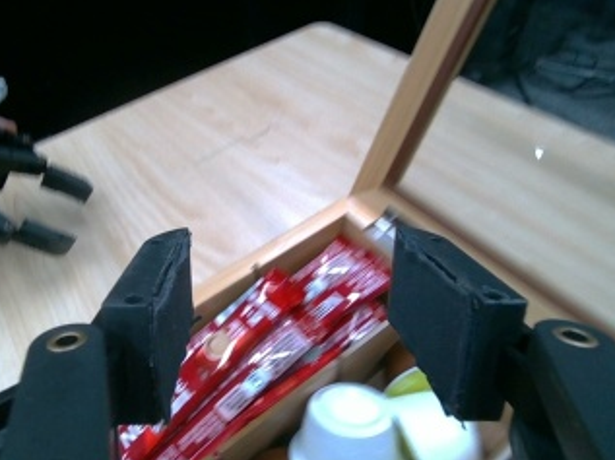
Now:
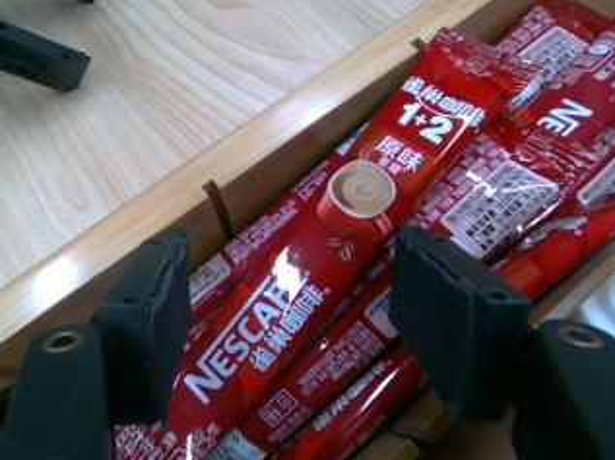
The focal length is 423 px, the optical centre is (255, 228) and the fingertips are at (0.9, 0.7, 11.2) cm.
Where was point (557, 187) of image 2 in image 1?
[310, 345]
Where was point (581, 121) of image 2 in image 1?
[336, 307]
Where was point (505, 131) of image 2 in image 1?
[297, 313]
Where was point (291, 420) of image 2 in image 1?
out of view
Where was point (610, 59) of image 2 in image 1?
[356, 274]
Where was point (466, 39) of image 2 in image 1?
[280, 271]
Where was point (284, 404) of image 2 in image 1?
[171, 454]
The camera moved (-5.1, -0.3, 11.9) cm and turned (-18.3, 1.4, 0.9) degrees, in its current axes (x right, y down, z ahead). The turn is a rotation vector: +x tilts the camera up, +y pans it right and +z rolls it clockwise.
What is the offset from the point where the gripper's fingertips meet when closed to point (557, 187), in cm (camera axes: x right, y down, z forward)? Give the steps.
Same point in image 1: (310, 345)
Lens distortion: small
Without the rotation = (310, 345) rotated by (18.3, -1.4, -0.9) degrees = (298, 206)
Shift in x = 298 - 557 = -259 px
Pixels from centre = 298 - 255 = 43 px
Depth = (focal length · move right - pixels from centre · move ahead) / shift = (423 · (-5.1) - 43 · 11.9) / (-259) = (-2157.3 - 511.7) / (-259) = -2669 / (-259) = 10.3 cm
Right of the camera = (x - centre x) · depth / focal length = (557 - 255) · 10.3 / 423 = 7.4 cm
Down from the camera = (y - centre y) · depth / focal length = (187 - 228) · 10.3 / 423 = -1.0 cm
Offset = (right, down, depth) - fingertips = (7.4, -1.0, 10.3) - (0.9, 0.7, 11.2) = (6.5, -1.7, -0.9) cm
Between the fingers? no
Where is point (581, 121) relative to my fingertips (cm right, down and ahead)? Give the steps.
Same point in image 1: (336, 307)
Lens distortion: small
Without the rotation = (336, 307) rotated by (18.3, -1.4, -0.9) degrees = (325, 169)
Shift in x = 325 - 581 = -256 px
Pixels from centre = 325 - 255 = 70 px
Depth = (focal length · move right - pixels from centre · move ahead) / shift = (423 · (-5.1) - 70 · 11.9) / (-256) = (-2157.3 - 833) / (-256) = -2990.3 / (-256) = 11.7 cm
Right of the camera = (x - centre x) · depth / focal length = (581 - 255) · 11.7 / 423 = 9.0 cm
Down from the camera = (y - centre y) · depth / focal length = (121 - 228) · 11.7 / 423 = -3.0 cm
Offset = (right, down, depth) - fingertips = (9.0, -3.0, 11.7) - (0.9, 0.7, 11.2) = (8.1, -3.7, 0.5) cm
Between the fingers? no
